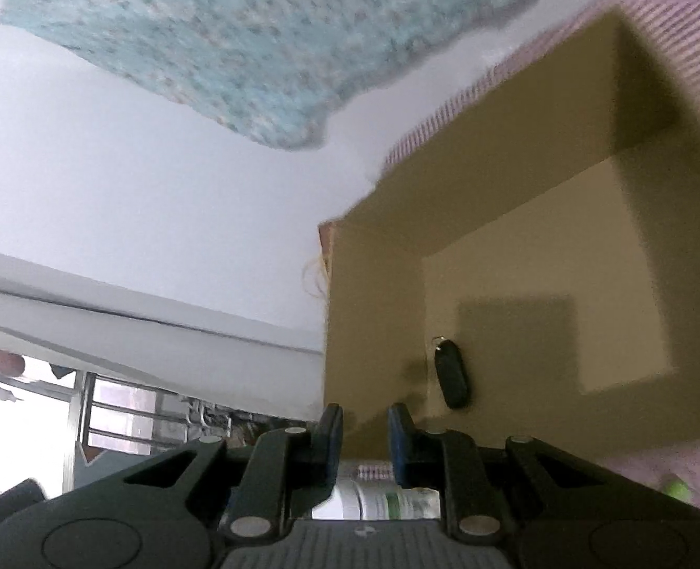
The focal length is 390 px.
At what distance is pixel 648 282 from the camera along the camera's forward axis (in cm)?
18.8

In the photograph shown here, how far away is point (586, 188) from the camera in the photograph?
24.3cm

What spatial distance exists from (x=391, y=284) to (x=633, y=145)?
0.238 m

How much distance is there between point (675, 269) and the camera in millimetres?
173

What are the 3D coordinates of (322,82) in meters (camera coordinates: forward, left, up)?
(0.864, 0.071, 0.499)

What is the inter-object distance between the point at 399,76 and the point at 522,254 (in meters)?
0.740

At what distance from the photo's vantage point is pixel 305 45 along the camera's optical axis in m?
0.757

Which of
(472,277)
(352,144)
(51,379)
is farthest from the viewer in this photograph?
(51,379)

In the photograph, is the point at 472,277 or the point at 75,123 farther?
the point at 75,123

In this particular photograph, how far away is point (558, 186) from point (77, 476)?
2.258 m

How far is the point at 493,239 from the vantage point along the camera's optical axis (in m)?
0.313

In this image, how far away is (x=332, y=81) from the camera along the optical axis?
860mm

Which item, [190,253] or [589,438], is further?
[190,253]

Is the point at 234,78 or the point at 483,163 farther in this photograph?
the point at 234,78

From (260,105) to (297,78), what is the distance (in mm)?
146

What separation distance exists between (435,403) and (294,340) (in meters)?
0.732

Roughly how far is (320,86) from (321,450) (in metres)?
0.958

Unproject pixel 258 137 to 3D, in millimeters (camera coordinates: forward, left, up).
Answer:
(1002, 254, 411)

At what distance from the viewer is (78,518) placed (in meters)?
0.045

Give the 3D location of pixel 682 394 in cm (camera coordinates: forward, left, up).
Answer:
(15.0, -18.5, -5.7)

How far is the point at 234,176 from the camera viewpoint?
946 mm

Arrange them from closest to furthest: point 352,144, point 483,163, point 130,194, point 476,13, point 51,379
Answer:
point 483,163
point 476,13
point 130,194
point 352,144
point 51,379

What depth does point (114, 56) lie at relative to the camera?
0.740 metres
